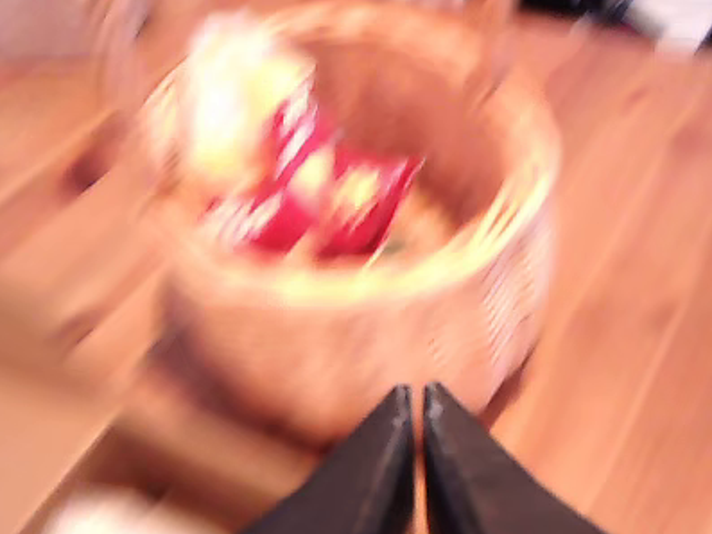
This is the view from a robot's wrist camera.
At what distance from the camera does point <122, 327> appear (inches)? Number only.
17.9

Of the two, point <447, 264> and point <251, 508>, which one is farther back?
point <251, 508>

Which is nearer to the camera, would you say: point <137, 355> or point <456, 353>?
point <456, 353>

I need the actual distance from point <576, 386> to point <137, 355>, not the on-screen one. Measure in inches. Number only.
9.0

